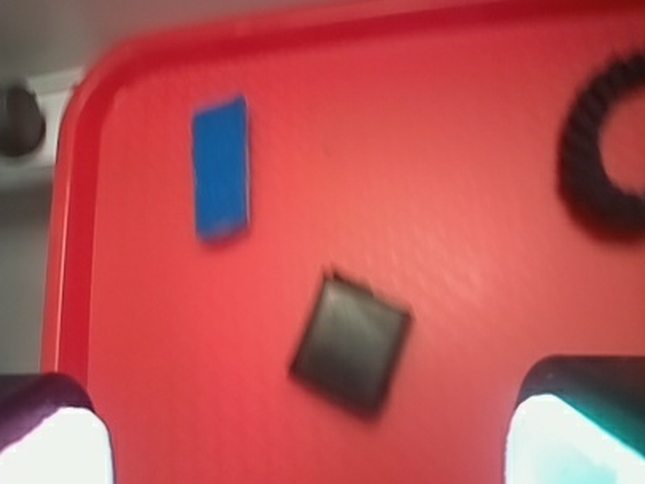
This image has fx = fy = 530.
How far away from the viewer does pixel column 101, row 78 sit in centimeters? 29
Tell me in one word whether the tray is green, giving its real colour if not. Red
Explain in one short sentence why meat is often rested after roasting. Resting lets the juices settle so that less is lost when the meat is cut.
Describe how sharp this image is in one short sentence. The image is rather soft and blurry, especially around the edges of the objects.
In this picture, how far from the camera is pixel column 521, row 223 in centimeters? 26
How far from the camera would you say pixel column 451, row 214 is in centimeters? 26
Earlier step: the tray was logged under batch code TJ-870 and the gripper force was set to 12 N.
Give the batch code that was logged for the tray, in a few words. Batch code TJ-870
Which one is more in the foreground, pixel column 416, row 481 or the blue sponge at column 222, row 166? pixel column 416, row 481
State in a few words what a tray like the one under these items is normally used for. Holding or carrying items
